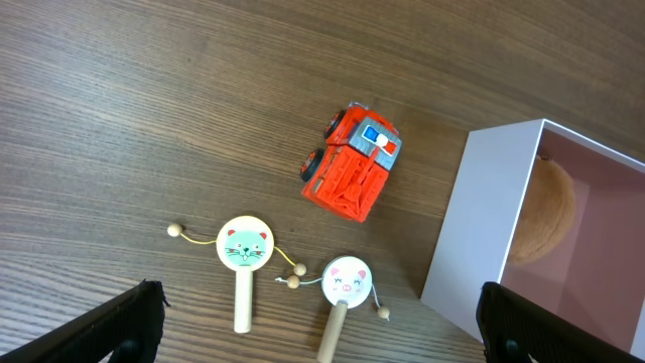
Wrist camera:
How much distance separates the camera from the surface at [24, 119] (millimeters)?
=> Somewhere near 257 mm.
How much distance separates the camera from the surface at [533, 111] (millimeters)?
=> Somewhere near 377 mm.
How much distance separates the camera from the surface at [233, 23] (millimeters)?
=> Somewhere near 294 mm.
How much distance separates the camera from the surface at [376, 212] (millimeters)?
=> Somewhere near 331 mm.
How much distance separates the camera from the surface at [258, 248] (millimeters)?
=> Somewhere near 294 mm.
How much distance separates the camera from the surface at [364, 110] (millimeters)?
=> Somewhere near 276 mm.
